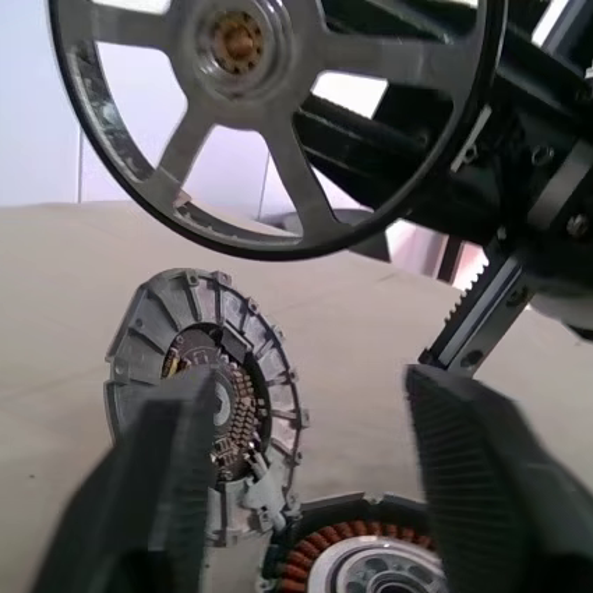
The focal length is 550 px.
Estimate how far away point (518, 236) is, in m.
0.12
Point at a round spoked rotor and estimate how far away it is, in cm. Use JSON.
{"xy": [249, 59], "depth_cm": 9.2}
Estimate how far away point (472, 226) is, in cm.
12.2
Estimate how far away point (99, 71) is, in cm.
10.5
